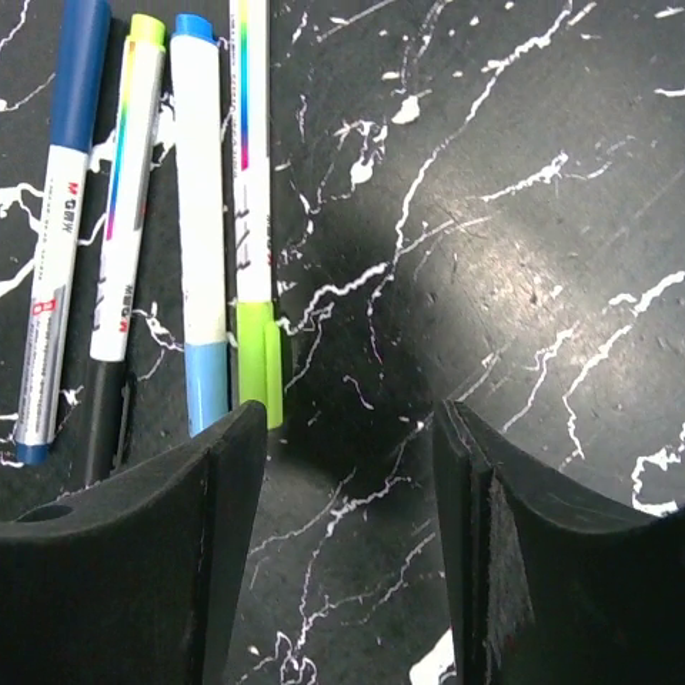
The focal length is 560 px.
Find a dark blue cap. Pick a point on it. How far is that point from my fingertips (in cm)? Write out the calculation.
Where the fingertips would meet: at (348, 411), depth ≈ 14.9 cm
Dark blue cap: at (79, 86), depth ≈ 15.9 cm
Ahead = object depth − fingertip depth = 15.9 − 14.9 = 1.0 cm
Right of the fingertips ≈ -7.8 cm
Down from the fingertips ≈ -9.2 cm
Distance = √(ahead² + right² + down²) = √(1.0² + (-7.8)² + (-9.2)²) = 12.1 cm
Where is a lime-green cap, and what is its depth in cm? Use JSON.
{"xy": [147, 29], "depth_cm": 15.5}
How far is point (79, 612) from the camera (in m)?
0.056
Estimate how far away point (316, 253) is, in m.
0.172
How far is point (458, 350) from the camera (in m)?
0.175
